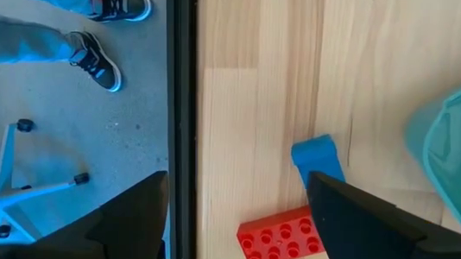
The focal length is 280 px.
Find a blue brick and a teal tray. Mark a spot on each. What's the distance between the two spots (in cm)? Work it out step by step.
Blue brick: at (318, 157), depth ≈ 20.1 cm
Teal tray: at (457, 162), depth ≈ 19.2 cm
Offset in the image plane ≈ 9.4 cm
Depth offset = 20.1 - 19.2 = 0.9 cm
Distance = √(offset in the image plane² + depth offset²) = √(9.4² + 0.9²) = 9.4 cm
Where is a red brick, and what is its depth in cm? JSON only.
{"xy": [280, 237], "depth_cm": 21.9}
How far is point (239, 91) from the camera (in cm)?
22.7
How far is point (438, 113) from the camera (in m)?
0.146
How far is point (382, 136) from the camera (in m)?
0.204
